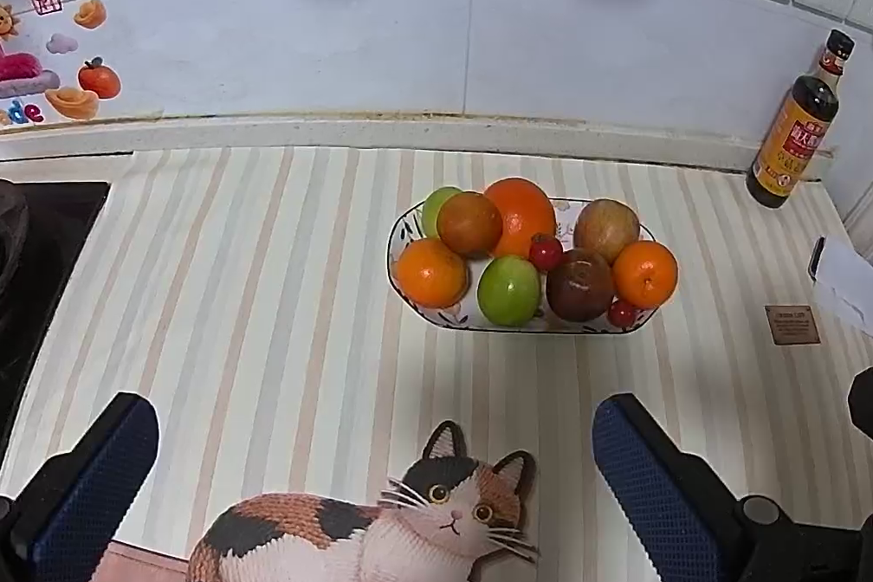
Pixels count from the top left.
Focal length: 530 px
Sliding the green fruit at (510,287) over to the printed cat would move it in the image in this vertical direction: down.
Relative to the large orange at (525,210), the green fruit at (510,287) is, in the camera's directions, 0.9 inches to the left, 2.7 inches down and 1.2 inches back.
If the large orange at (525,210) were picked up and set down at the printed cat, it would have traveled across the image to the left.
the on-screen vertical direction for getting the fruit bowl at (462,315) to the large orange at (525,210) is up
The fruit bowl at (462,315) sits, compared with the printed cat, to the right in the photo.
